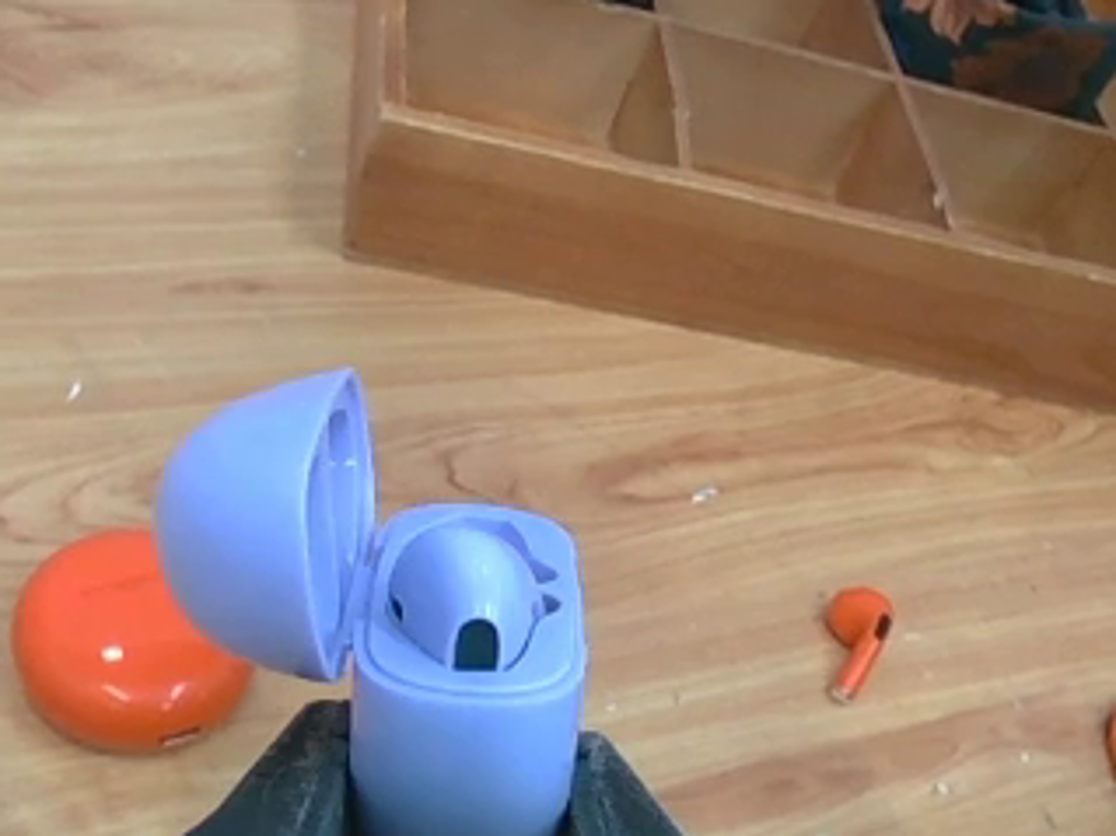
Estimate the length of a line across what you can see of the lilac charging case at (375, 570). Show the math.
Actual size ~ 4.7 cm
Edges: (251, 396), (558, 827)
Size in the image = sqrt((558 - 251)**2 + (827 - 396)**2) = 529 px
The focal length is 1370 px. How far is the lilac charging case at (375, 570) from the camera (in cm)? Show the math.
Depth = focal length * actual size / size in the image = 1370 * 4.7 / 529 = 12.2 cm
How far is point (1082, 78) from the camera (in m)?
0.452
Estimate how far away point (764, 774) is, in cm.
31.8
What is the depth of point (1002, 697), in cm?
35.3
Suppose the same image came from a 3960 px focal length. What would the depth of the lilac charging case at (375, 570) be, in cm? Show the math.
Depth = focal length * actual size / size in the image = 3960 * 4.7 / 529 = 35.2 cm
